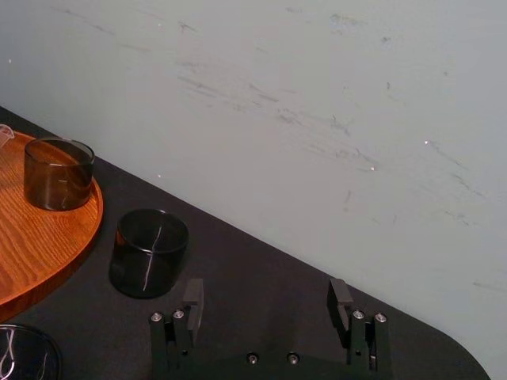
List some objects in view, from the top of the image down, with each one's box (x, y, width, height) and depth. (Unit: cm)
1. round wooden tray: [0, 133, 104, 188], 29.0 cm
2. dark glass cup: [24, 138, 71, 73], 31.8 cm
3. dark glass cup: [109, 209, 80, 89], 32.5 cm

